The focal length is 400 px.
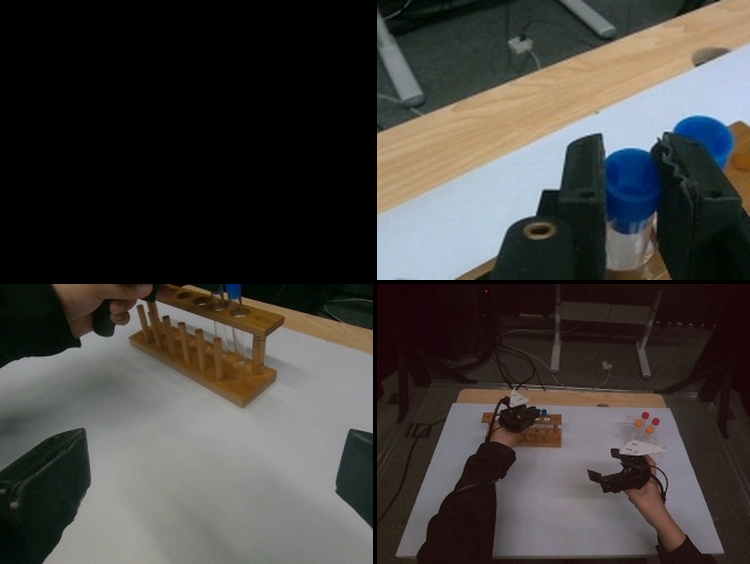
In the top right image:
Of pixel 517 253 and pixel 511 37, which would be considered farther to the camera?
pixel 511 37

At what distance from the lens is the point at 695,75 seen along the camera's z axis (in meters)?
0.32

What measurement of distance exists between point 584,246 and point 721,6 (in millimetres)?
444

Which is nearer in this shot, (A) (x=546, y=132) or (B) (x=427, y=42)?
(A) (x=546, y=132)

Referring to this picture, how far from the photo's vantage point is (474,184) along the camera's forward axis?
0.836ft

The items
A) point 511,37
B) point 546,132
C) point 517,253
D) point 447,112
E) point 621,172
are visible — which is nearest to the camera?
point 517,253

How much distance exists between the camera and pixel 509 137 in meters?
0.31

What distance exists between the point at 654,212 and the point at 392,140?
0.897 ft

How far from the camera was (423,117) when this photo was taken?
1.090ft

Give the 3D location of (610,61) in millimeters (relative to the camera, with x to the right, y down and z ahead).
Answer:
(45, -75, 379)

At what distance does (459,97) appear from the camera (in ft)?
4.28

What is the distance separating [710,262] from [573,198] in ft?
0.10

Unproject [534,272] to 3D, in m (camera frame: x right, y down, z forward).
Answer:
(-0.004, 0.020, 0.060)

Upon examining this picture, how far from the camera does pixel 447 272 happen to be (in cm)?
21.3

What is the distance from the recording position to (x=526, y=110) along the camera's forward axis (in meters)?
0.33

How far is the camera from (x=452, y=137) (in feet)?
1.03

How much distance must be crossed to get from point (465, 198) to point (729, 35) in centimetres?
31.2

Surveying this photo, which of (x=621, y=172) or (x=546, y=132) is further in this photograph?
(x=546, y=132)

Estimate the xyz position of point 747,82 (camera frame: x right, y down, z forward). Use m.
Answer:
(0.150, -0.046, 0.314)

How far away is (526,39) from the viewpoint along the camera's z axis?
1511mm

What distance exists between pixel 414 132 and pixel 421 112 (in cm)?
100.2

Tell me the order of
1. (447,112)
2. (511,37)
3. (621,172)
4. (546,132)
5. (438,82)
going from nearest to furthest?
1. (621,172)
2. (546,132)
3. (447,112)
4. (438,82)
5. (511,37)
